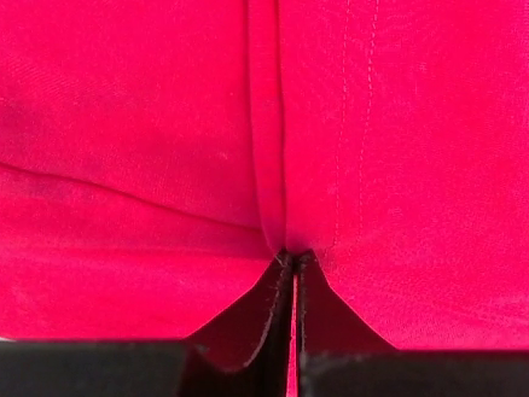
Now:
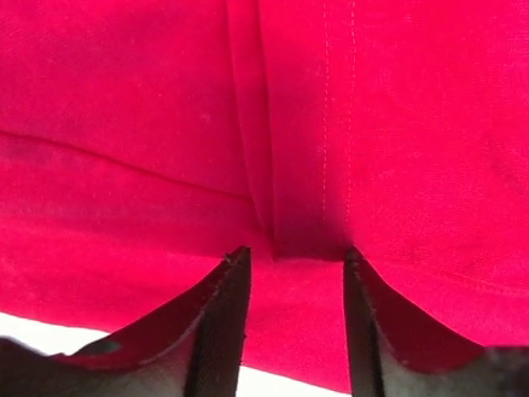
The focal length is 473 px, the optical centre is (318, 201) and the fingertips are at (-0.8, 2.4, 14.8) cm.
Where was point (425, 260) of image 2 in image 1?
[425, 291]
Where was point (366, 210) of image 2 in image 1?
[376, 243]
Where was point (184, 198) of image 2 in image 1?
[198, 231]
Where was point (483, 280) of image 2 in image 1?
[479, 310]
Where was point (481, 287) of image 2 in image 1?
[476, 316]
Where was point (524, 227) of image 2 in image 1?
[522, 263]
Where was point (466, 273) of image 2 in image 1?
[463, 303]
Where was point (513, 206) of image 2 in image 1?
[512, 244]
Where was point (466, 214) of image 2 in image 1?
[467, 249]
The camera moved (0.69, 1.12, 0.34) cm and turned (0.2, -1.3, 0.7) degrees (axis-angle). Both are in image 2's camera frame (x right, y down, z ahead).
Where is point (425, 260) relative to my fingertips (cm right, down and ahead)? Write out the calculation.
Match in image 1: (425, 291)
Lens distortion: small
Without the rotation = (425, 291) rotated by (-0.2, 1.3, -0.7) degrees = (438, 292)
Disparity in y = 292 - 260 = 32 px
Pixels from centre = 292 - 201 = 91 px
Depth = (focal length * move down - pixels from centre * move ahead) / disparity = (473 * 1.12 - 91 * 0.34) / 32 = (529.76 - 30.94) / 32 = 498.82 / 32 = 15.6 cm
Right of the camera = (x - centre x) * depth / focal length = (425 - 318) * 15.6 / 473 = 3.5 cm
Down from the camera = (y - centre y) * depth / focal length = (260 - 201) * 15.6 / 473 = 1.9 cm
From the fingertips = (right, down, depth) - fingertips = (3.5, 1.9, 15.6) - (-0.8, 2.4, 14.8) = (4.3, -0.5, 0.8) cm
Between the fingers? maybe
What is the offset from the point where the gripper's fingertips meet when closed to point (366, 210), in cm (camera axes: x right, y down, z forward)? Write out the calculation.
Match in image 1: (376, 243)
Lens distortion: small
Without the rotation = (376, 243) rotated by (-0.2, 1.3, -0.7) degrees = (387, 244)
Disparity in y = 244 - 210 = 34 px
Pixels from centre = 244 - 201 = 43 px
Depth = (focal length * move down - pixels from centre * move ahead) / disparity = (473 * 1.12 - 43 * 0.34) / 34 = (529.76 - 14.62) / 34 = 515.14 / 34 = 15.2 cm
Right of the camera = (x - centre x) * depth / focal length = (366 - 318) * 15.2 / 473 = 1.5 cm
Down from the camera = (y - centre y) * depth / focal length = (210 - 201) * 15.2 / 473 = 0.3 cm
From the fingertips = (right, down, depth) - fingertips = (1.5, 0.3, 15.2) - (-0.8, 2.4, 14.8) = (2.3, -2.1, 0.4) cm
Between the fingers? no
